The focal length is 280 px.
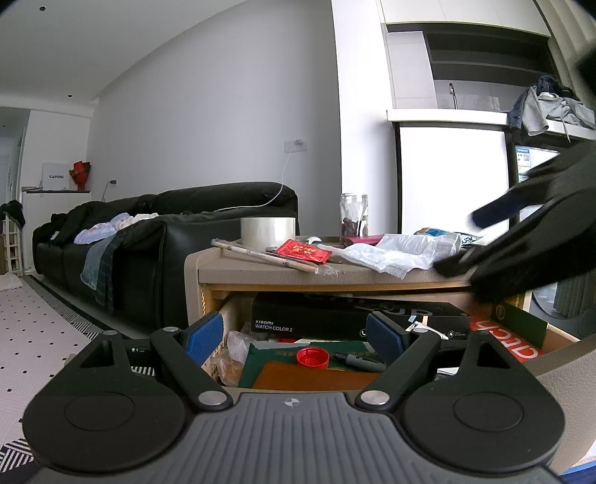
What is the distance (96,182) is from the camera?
9.595ft

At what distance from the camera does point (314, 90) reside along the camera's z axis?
5.300 feet

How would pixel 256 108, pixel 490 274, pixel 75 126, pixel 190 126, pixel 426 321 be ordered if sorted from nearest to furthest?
pixel 490 274, pixel 426 321, pixel 256 108, pixel 190 126, pixel 75 126

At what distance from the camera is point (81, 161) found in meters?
3.05

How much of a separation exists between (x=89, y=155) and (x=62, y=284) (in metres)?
2.63

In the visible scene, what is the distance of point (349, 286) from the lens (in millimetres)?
272

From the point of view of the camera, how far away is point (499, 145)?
0.79 m

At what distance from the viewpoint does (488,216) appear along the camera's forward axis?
0.563 feet

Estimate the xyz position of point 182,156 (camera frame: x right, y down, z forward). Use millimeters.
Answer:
(-954, -794, 2153)

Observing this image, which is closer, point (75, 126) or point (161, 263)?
point (161, 263)

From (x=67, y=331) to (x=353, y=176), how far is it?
147.4 cm

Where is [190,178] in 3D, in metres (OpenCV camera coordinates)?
(-0.858, -0.582, 2.133)

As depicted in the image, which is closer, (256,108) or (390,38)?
(390,38)

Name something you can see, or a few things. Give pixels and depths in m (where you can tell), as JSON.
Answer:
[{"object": "tape roll", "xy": [268, 231], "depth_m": 0.411}, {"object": "pen", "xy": [360, 360], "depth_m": 0.229}, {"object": "black sofa", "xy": [149, 231], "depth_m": 0.843}, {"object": "brown wallet", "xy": [317, 378], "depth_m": 0.205}, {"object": "glass jar", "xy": [353, 214]}, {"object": "red packet", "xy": [303, 251], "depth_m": 0.315}]

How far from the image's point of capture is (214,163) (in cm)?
201.1

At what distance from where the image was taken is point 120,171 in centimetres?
261.8

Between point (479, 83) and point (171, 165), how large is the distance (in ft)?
8.10

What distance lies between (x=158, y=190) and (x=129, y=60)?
1777 mm
